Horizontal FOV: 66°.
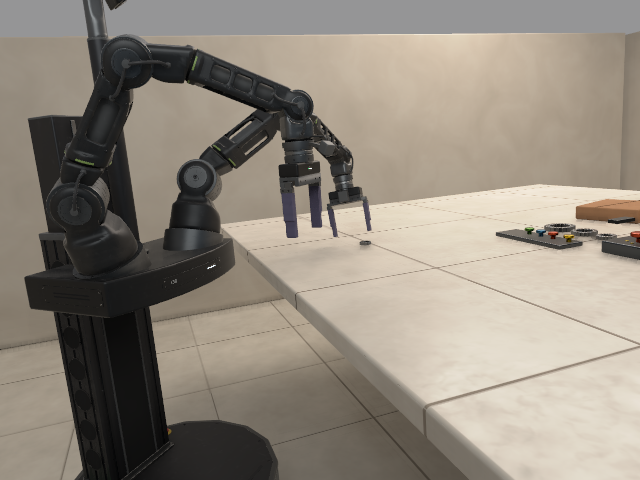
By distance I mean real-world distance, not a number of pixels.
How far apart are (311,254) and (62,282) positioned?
771 mm

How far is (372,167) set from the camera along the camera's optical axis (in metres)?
3.86

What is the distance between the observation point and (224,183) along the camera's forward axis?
349.8 centimetres

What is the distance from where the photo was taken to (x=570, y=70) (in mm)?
4345

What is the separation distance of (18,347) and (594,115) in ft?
16.30

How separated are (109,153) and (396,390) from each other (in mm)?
709

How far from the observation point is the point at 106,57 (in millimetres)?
911

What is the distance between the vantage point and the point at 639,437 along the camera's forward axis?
565 millimetres

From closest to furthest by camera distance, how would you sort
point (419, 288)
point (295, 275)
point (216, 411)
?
1. point (419, 288)
2. point (295, 275)
3. point (216, 411)

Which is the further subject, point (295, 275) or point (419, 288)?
point (295, 275)

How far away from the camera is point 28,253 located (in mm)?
3155

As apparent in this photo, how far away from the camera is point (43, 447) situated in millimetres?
2047

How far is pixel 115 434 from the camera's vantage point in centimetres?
135.4

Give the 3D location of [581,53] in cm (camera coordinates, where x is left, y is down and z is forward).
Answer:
(-229.1, -163.4, 435.6)

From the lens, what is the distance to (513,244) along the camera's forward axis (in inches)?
61.04

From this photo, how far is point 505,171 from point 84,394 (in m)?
3.83

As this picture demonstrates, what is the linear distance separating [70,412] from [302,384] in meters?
1.09

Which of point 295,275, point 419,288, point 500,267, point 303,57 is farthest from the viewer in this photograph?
point 303,57

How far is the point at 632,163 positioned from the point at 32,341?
523.8cm

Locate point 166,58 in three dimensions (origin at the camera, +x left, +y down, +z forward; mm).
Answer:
(291, -344, 941)

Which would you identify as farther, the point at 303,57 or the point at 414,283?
the point at 303,57

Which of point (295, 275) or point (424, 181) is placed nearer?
point (295, 275)

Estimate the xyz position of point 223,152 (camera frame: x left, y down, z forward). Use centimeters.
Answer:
(26.4, -24.0, 136.1)
